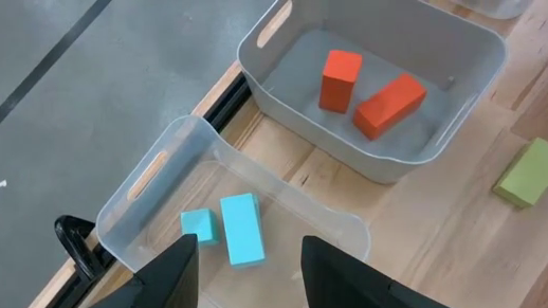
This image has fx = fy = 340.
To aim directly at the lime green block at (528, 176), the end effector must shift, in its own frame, down.
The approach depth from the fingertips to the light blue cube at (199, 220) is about 0.194 m.
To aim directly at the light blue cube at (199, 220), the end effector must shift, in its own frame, down.
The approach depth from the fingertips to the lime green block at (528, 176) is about 0.190 m.
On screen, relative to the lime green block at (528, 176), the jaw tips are lower.
